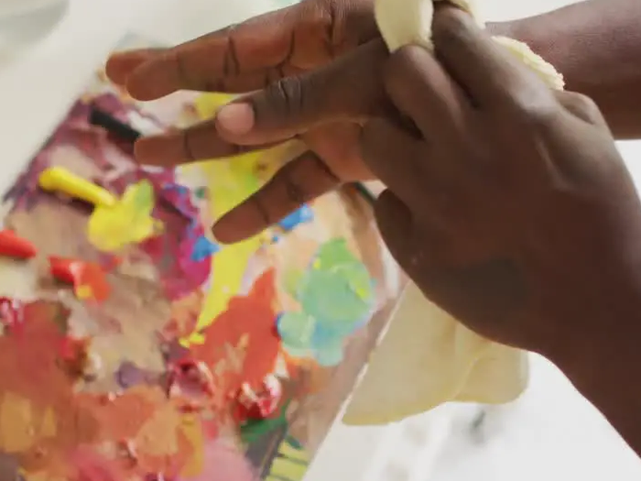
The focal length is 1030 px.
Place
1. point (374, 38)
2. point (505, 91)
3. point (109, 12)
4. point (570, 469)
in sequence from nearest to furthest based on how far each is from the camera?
point (505, 91) < point (374, 38) < point (109, 12) < point (570, 469)

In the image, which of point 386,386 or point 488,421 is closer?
point 386,386

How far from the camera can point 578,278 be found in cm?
41

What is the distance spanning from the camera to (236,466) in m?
0.57

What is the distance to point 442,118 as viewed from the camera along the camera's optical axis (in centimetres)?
42

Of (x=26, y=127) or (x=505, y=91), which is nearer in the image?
(x=505, y=91)

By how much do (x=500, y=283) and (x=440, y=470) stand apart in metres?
0.63

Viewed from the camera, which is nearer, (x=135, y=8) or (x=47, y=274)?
(x=47, y=274)

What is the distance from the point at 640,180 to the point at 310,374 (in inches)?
29.0

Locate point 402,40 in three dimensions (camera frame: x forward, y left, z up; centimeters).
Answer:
(45, -4, 9)

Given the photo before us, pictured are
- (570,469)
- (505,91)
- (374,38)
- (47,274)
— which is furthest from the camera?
(570,469)

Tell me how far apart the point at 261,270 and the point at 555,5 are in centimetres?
30

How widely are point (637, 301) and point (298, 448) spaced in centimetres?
24

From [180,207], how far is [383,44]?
239 mm

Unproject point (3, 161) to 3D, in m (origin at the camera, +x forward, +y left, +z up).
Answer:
(0.68, 0.21, 0.05)

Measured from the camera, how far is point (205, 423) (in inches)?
22.9

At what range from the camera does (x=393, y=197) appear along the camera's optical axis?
1.49ft

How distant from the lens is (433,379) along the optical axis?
1.76 feet

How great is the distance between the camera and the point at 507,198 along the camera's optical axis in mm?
410

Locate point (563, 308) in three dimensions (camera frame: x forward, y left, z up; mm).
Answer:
(408, -97, -27)

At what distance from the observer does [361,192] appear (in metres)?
0.66

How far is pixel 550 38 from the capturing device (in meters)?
0.56

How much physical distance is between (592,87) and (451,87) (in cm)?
16
